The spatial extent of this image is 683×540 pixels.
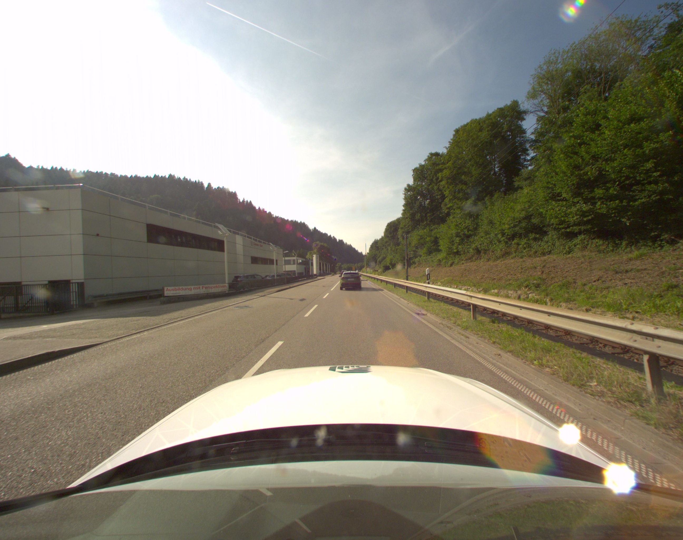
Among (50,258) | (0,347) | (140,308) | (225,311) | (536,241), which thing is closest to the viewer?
(0,347)

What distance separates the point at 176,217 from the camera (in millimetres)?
23425

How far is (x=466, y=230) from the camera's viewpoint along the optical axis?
33.0 m

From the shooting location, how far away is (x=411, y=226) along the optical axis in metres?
71.5

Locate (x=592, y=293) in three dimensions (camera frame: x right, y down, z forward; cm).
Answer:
(1097, 111, 1140)

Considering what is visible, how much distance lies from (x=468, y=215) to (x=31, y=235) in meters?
38.2

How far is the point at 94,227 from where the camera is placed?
15.9 m

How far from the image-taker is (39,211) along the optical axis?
50.0ft

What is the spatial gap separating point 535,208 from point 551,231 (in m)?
1.89

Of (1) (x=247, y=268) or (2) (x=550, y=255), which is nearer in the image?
(2) (x=550, y=255)

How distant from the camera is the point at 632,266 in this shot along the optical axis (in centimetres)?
1137

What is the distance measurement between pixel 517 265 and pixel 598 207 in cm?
695

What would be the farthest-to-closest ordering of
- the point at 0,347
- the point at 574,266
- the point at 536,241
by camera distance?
1. the point at 536,241
2. the point at 574,266
3. the point at 0,347

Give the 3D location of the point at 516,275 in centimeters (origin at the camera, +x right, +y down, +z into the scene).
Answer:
(1190, 48, 1786)

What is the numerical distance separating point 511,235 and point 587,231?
830 cm

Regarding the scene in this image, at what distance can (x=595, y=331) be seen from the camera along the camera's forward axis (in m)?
3.23

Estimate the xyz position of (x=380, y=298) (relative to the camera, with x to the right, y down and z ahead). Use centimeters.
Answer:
(184, 158, 1359)

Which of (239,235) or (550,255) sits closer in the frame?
(550,255)

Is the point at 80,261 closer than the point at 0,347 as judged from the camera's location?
No

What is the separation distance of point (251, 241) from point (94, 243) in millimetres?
25574

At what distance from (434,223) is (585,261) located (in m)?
53.3

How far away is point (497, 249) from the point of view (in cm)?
2531

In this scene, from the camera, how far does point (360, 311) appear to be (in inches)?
377
